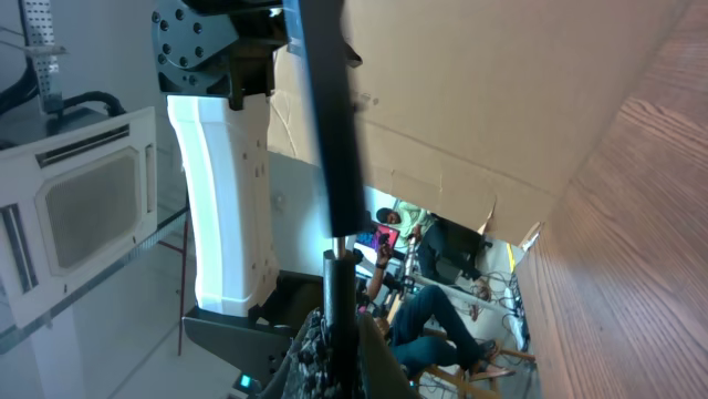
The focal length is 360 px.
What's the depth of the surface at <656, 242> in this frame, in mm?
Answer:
455 mm.
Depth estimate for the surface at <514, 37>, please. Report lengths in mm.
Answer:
681 mm.
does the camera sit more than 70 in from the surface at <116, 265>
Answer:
Yes.
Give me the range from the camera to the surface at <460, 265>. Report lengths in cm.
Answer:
347.5 cm.
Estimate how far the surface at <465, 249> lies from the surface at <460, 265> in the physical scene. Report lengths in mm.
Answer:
156 mm.
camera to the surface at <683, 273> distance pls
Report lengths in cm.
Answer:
40.0 cm.
